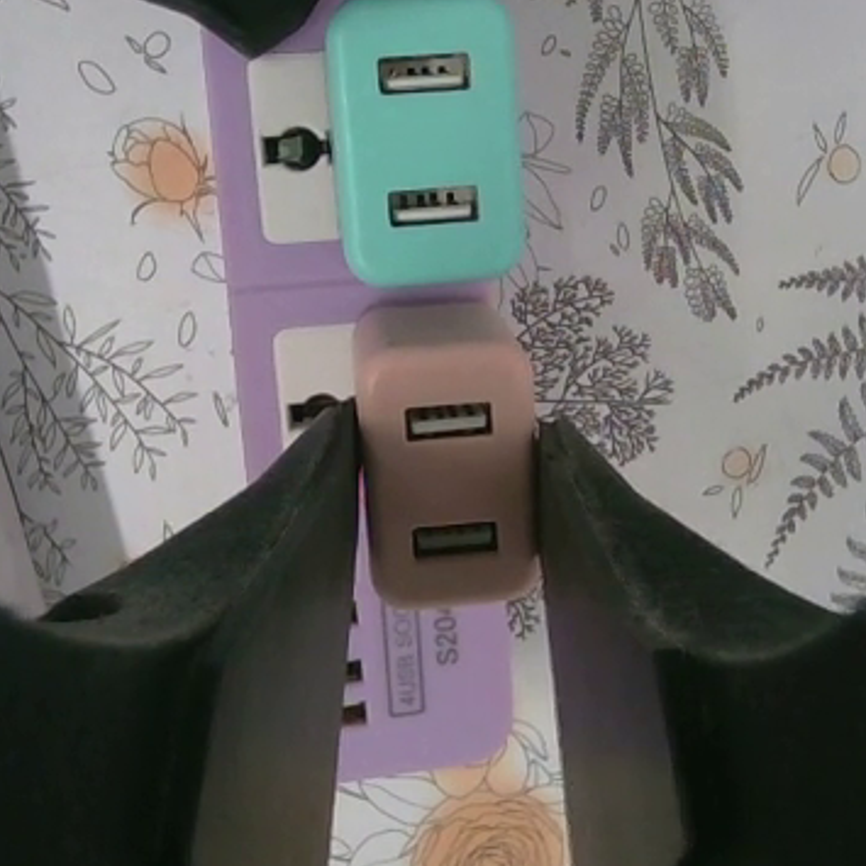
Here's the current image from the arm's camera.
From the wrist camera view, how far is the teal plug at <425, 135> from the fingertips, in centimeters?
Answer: 4.7
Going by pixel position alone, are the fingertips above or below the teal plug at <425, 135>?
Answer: below
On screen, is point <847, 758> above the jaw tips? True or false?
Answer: false
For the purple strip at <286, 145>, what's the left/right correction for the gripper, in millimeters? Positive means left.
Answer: +30
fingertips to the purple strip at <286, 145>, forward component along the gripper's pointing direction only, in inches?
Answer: 2.1
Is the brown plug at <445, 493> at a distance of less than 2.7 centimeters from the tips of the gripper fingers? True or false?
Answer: true
